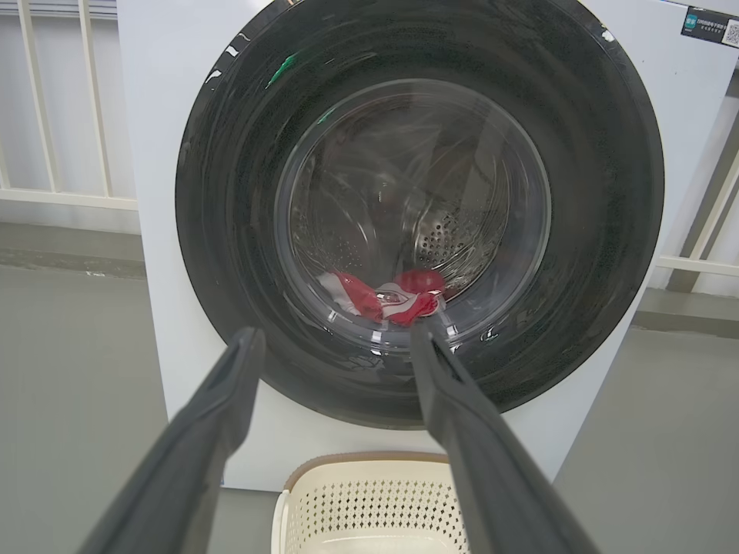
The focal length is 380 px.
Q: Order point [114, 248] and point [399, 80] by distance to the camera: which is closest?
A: point [399, 80]
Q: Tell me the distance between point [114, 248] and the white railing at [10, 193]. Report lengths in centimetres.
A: 29.4
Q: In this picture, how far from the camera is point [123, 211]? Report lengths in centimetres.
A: 103.0
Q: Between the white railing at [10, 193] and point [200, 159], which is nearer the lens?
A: point [200, 159]
